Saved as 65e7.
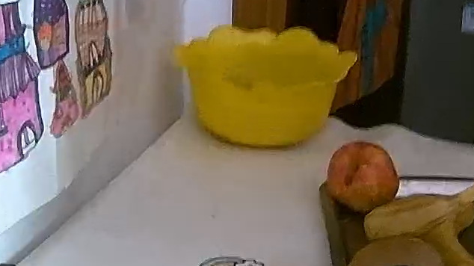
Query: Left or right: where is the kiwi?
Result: right
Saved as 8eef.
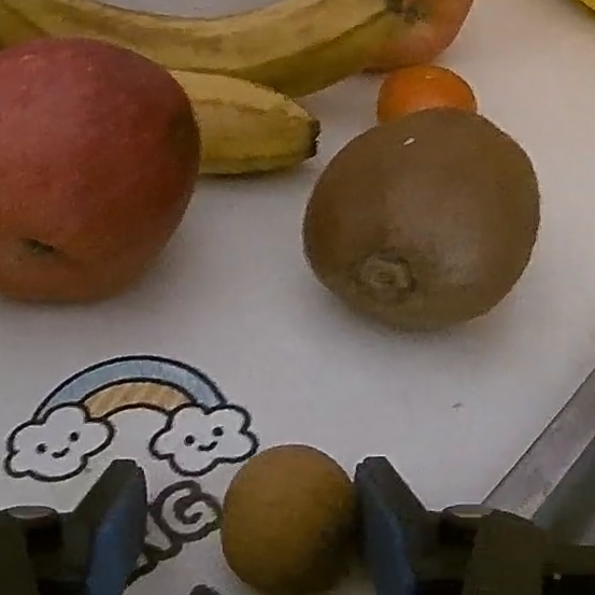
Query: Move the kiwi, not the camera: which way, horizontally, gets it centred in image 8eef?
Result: left
